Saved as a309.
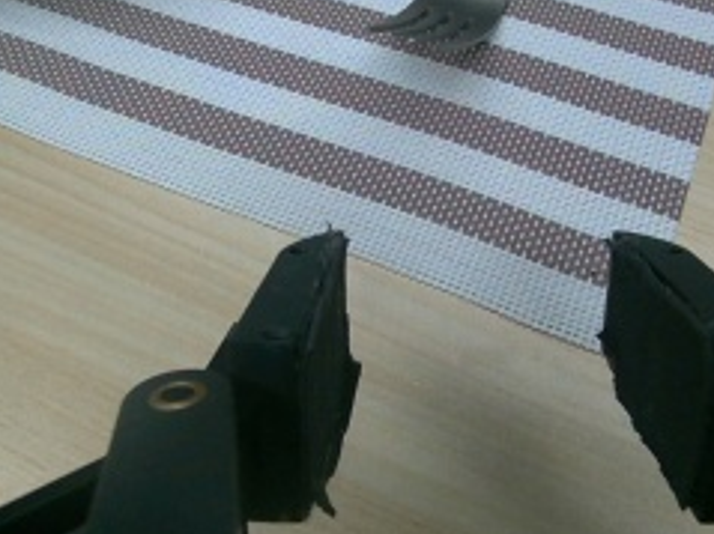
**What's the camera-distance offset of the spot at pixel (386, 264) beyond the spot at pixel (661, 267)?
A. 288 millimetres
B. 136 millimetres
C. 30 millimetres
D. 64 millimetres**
D

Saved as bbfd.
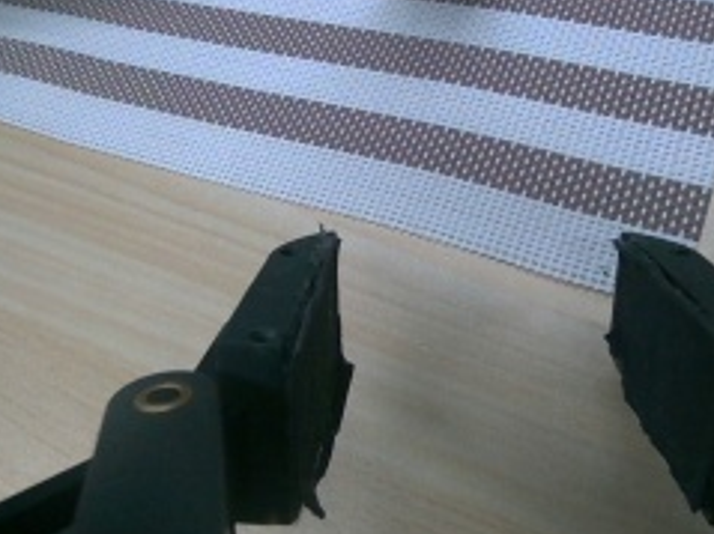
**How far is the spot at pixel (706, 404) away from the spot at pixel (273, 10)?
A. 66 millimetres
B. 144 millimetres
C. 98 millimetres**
B

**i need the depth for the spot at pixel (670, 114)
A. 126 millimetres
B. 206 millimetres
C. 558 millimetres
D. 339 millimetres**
A

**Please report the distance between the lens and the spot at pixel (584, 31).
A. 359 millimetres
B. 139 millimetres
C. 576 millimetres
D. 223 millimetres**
B

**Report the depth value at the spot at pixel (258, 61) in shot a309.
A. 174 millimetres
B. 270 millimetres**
A

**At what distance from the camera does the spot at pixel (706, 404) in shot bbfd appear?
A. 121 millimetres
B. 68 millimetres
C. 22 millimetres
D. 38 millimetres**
B

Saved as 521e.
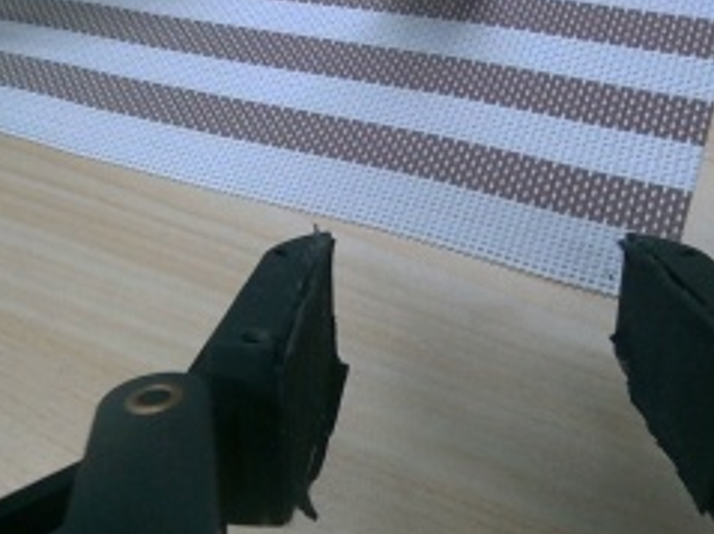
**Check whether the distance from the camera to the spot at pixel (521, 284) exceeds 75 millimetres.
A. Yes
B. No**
A

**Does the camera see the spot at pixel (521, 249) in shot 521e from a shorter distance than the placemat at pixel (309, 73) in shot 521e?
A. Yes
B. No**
A

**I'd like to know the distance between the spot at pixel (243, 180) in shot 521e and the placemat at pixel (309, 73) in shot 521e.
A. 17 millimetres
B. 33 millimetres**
B

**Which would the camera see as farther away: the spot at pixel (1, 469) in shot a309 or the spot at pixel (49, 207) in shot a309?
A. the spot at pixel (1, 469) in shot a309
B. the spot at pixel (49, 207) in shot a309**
B

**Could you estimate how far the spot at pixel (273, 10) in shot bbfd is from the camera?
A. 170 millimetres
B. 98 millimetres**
A

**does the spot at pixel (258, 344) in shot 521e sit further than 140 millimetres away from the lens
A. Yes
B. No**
B

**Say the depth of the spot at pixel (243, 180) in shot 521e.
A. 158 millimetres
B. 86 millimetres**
A

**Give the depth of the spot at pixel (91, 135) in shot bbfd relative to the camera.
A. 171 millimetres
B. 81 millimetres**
A

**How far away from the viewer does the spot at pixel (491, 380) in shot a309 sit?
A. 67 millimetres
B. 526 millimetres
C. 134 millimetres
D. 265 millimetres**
C

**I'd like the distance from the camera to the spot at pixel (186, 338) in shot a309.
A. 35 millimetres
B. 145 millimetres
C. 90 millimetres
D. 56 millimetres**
B

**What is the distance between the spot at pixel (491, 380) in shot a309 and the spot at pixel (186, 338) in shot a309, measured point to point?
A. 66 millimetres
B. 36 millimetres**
A

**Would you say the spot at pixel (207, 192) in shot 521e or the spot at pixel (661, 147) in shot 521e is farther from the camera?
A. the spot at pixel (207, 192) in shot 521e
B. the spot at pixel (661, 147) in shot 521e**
A

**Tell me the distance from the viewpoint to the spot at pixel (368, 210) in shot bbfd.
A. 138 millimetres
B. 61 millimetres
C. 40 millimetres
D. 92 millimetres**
A

